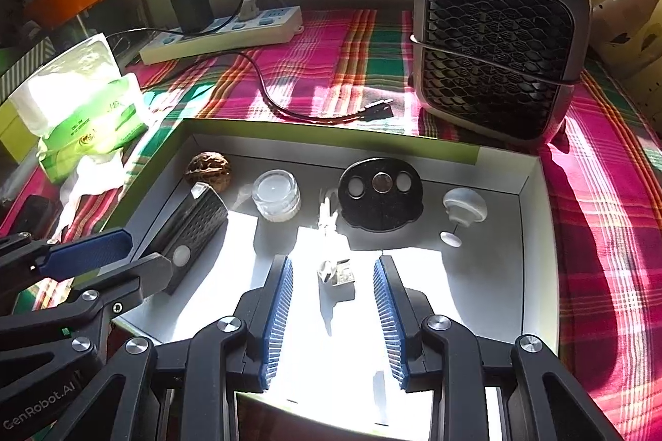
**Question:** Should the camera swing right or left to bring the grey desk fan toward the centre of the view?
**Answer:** Right.

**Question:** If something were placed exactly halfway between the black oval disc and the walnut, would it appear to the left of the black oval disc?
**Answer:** Yes.

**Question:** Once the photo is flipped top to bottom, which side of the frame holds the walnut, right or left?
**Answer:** Left.

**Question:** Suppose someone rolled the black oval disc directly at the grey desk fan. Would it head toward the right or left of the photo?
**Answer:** Right.

